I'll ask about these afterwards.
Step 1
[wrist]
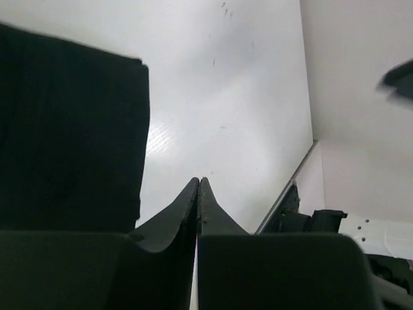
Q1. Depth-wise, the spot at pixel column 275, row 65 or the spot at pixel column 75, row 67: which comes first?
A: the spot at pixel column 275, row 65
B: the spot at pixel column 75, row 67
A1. B

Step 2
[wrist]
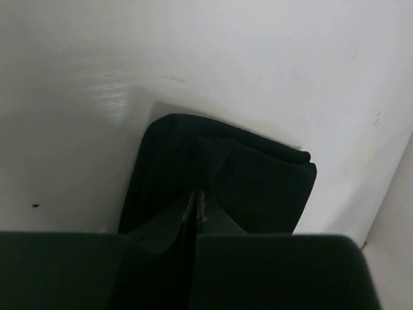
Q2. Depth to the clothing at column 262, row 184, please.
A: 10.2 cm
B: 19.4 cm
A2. B

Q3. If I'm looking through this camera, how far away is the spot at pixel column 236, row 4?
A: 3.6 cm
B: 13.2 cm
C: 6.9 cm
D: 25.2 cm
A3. B

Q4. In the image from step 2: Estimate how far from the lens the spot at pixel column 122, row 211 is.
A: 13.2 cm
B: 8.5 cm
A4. A

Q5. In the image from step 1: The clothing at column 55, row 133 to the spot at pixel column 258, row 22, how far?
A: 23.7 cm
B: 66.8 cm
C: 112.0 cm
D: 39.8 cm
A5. D

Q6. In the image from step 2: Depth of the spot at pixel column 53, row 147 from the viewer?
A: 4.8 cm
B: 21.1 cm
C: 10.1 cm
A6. C

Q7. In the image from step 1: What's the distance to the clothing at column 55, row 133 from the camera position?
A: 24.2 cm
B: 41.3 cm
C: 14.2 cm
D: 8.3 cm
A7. A

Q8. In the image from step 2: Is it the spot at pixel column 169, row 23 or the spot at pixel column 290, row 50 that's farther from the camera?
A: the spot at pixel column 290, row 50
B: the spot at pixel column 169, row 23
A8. A

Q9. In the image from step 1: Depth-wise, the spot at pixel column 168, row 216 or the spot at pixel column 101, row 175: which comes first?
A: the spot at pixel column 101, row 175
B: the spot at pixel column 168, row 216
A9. B

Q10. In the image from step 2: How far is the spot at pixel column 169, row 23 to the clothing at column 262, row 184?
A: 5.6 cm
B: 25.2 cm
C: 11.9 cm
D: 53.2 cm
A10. C

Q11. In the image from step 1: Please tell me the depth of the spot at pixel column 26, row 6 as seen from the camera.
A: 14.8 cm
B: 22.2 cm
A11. B

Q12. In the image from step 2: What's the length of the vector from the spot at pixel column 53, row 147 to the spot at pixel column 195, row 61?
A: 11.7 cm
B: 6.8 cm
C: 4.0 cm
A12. B

